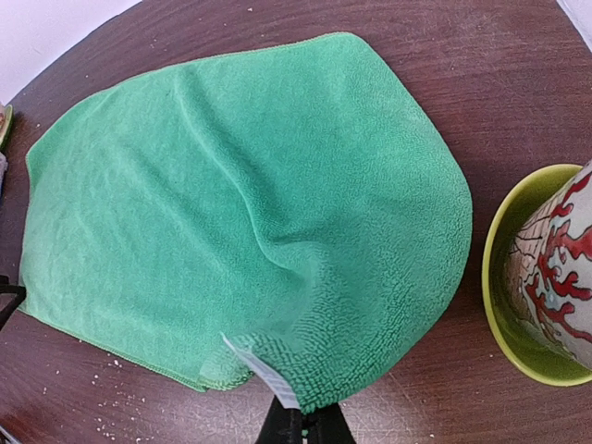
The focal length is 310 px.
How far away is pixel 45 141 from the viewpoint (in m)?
0.347

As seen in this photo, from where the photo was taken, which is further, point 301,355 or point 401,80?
point 401,80

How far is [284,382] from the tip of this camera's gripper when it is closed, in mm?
14

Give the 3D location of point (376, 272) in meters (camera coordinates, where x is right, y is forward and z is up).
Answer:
(0.038, 0.156, -0.027)

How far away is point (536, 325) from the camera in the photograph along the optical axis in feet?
0.327

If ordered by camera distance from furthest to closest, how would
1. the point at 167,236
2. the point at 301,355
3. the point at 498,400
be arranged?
the point at 167,236
the point at 498,400
the point at 301,355

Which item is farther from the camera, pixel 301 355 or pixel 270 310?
pixel 270 310

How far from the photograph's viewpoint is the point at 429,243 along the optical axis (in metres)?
0.165

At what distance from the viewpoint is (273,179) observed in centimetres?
22.2

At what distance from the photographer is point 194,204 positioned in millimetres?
237

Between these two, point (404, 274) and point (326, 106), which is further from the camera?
point (326, 106)

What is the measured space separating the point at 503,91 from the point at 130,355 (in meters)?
0.374

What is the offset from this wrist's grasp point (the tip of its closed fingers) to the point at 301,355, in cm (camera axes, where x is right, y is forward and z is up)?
(-0.2, 0.2, 1.1)

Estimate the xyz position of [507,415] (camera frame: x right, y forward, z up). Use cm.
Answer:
(13.2, 14.3, -12.5)

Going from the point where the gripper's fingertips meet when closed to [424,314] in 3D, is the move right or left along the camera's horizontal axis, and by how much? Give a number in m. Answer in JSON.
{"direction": "right", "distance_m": 0.060}

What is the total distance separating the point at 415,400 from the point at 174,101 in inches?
12.62

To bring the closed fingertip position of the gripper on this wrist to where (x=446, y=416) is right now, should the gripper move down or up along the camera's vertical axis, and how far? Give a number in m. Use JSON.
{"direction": "down", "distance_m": 0.069}

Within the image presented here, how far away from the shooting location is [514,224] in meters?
0.142

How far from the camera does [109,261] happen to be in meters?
0.256

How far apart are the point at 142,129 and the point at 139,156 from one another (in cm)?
3.2

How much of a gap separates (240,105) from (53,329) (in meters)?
0.326

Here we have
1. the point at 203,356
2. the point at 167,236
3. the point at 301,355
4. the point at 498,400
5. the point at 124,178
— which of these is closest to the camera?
the point at 301,355

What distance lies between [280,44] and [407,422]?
31.6 cm

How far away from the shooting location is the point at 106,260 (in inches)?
10.16

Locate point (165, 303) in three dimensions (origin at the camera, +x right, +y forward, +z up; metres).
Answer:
(-0.107, 0.227, -0.066)

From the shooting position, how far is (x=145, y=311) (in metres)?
0.231

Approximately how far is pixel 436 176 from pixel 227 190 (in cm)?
14.8
